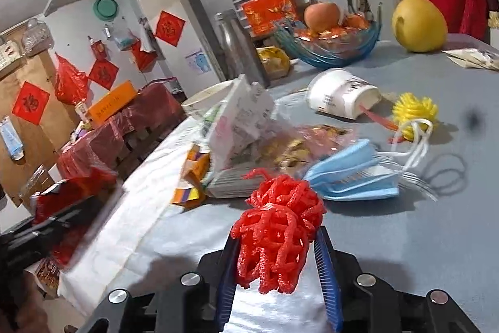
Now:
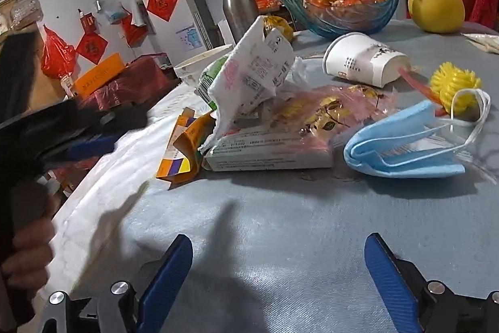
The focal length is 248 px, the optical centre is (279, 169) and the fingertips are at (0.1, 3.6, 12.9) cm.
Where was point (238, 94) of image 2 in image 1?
[229, 140]
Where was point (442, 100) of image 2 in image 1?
[400, 129]
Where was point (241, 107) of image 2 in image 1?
[233, 149]
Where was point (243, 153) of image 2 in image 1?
[236, 184]
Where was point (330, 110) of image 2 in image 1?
[294, 151]
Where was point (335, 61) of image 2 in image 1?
[316, 97]
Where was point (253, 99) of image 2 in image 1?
[241, 143]
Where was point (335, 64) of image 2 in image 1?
[316, 100]
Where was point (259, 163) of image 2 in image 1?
[248, 192]
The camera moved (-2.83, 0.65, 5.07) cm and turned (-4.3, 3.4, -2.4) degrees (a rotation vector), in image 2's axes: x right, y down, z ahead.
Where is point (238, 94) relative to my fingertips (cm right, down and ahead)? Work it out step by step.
In image 1: (229, 140)
Lens distortion: small
Corrected for the turn = (229, 140) rotated by (4.3, -3.4, 2.4) degrees = (214, 118)
Parallax in x = 214 − 238 = -24 px
Pixels from centre = 214 − 279 = -65 px
Depth = (focal length × move right − pixels from centre × move ahead) / parallax = (248 × (-2.83) − (-65) × 5.07) / (-24) = (-701.84 − (-329.55)) / (-24) = -372.29 / (-24) = 15.5 cm
Right of the camera ≈ -2.7 cm
Down from the camera ≈ -4.9 cm
From the fingertips = (right, down, depth) − fingertips = (-2.7, -4.9, 15.5) − (0.1, 3.6, 12.9) = (-2.8, -8.5, 2.6) cm
Would closing now pinch that exact spot? no
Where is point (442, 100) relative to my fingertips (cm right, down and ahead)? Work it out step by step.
In image 1: (400, 129)
Lens distortion: too large to triangulate
Depth ≈ 17.0 cm
Right of the camera ≈ 13.8 cm
Down from the camera ≈ -5.9 cm
From the fingertips = (right, down, depth) − fingertips = (13.8, -5.9, 17.0) − (0.1, 3.6, 12.9) = (13.7, -9.5, 4.1) cm
Would closing now pinch that exact spot? no
